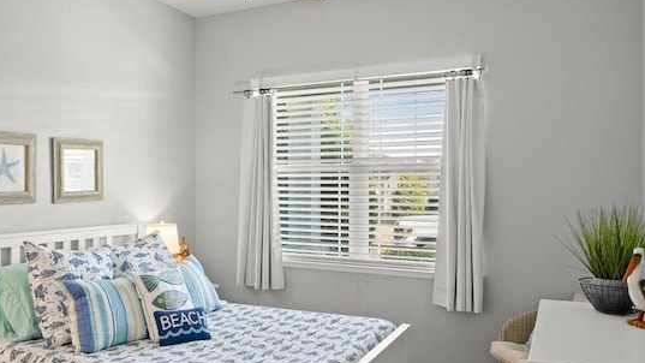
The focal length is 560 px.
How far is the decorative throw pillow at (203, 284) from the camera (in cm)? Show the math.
Edges: (188, 256), (212, 311)
Real size ~ 35.9 cm
Size in the image = sqrt((212 - 188)**2 + (311 - 256)**2) = 60 px
Depth = focal length * real size / size in the image = 560 * 35.9 / 60 = 335.1 cm
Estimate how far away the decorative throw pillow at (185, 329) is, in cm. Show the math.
Edges: (156, 329), (206, 322)
Real size ~ 25.2 cm
Size in the image = sqrt((206 - 156)**2 + (329 - 322)**2) = 50 px
Depth = focal length * real size / size in the image = 560 * 25.2 / 50 = 282.2 cm
